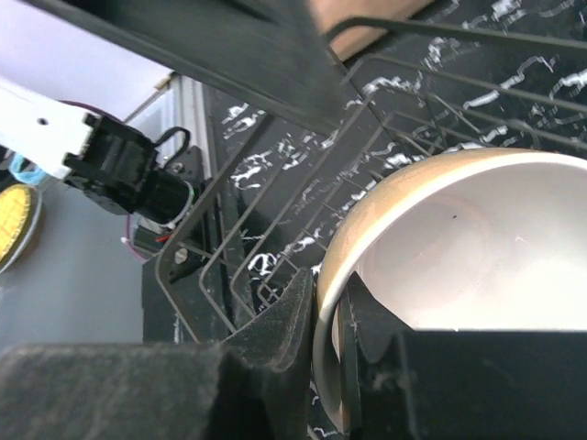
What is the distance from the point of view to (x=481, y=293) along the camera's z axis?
17.0 centimetres

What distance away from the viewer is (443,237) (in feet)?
0.558

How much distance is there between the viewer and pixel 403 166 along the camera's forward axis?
354 millimetres

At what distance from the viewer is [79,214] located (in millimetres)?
716

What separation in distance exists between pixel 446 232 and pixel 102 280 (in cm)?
53.3

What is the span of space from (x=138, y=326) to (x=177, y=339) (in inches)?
3.08

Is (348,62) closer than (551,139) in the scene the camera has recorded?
No

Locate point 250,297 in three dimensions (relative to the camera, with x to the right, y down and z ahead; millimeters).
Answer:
(-42, 77, 402)

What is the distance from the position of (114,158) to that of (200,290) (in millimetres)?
163

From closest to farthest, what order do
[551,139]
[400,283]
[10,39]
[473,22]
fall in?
1. [400,283]
2. [551,139]
3. [473,22]
4. [10,39]

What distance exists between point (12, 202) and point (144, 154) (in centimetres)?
50.9

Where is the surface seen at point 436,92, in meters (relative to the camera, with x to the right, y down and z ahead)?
(0.137, -0.123, 0.369)

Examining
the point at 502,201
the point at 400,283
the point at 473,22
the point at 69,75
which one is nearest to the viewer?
the point at 502,201

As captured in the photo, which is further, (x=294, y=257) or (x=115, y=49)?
(x=115, y=49)

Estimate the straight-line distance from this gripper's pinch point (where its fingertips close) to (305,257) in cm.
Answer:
23.0

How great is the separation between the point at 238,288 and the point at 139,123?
455 mm

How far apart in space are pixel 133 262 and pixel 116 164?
174 mm

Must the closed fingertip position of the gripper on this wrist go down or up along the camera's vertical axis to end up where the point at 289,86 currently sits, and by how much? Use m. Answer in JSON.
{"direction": "up", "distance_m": 0.056}

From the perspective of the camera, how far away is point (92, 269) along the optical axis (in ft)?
1.995

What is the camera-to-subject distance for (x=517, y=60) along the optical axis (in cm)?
32.9

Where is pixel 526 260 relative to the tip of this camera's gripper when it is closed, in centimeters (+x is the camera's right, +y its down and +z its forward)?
(9.1, -0.2, 0.9)

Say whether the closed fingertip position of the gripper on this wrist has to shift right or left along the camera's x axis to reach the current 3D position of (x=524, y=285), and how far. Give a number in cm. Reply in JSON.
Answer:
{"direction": "right", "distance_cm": 9.1}

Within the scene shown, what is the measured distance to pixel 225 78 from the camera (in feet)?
0.359

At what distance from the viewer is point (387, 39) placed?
0.440 metres

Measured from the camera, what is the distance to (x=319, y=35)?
4.26 inches

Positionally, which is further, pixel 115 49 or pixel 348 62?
pixel 115 49

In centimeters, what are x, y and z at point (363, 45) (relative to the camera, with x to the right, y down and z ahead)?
(8.1, -20.2, 45.4)
